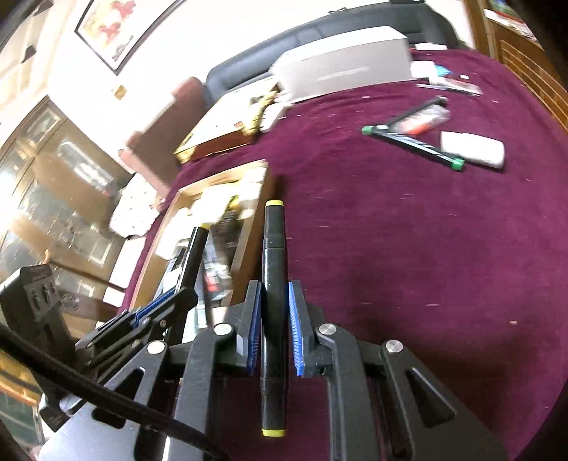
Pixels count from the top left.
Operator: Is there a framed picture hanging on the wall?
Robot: Yes, there is.
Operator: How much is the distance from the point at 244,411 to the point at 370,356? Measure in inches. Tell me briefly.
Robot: About 7.3 inches.
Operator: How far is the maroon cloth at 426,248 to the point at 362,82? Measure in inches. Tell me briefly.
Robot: 14.6 inches
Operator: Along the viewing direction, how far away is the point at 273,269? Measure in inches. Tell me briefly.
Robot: Roughly 4.7 inches.
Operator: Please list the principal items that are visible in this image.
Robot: The image shows a gripper, black stick-like objects, an open box of assorted items, a white box, pens or markers, a covered surface, a door and a framed picture.
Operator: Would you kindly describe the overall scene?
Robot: The view is tilted and shows a surface covered in dark purple-red fabric, with black gripper parts in the foreground. An open box of assorted items, a white box and several pen-like objects rest on the fabric. A glass-panelled door and a framed picture on a white wall appear in the background.
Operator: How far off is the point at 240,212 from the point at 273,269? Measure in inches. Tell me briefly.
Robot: It comes to 6.3 inches.
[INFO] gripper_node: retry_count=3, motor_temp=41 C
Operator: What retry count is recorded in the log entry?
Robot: The retry count is 3.
